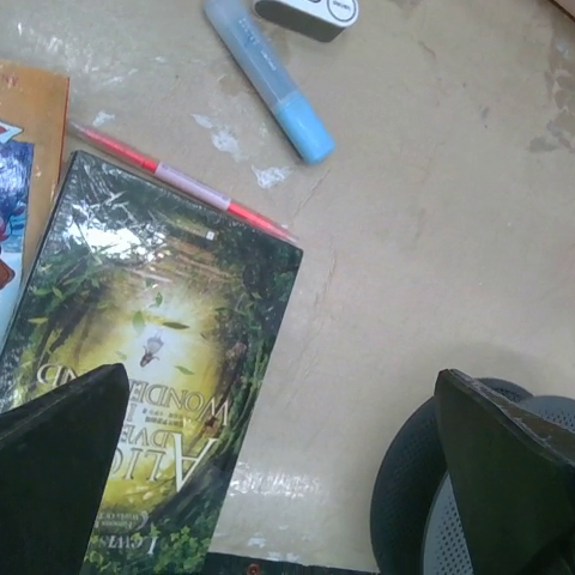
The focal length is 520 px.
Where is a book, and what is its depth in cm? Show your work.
Position in the image: (159, 286)
Endpoints: (7, 336), (248, 417)
Size in the image = sqrt((248 - 7)^2 + (417 - 336)^2) = 254 px
True size: about 14.8 cm
Distance = focal length * true size / size in the image = 520 * 14.8 / 254 = 30.3 cm
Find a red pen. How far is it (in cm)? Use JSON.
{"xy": [203, 192], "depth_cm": 31.9}
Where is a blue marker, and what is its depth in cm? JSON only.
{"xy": [283, 86], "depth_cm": 32.8}
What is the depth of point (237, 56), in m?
0.32
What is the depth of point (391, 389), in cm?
39.2
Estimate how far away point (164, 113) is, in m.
0.32
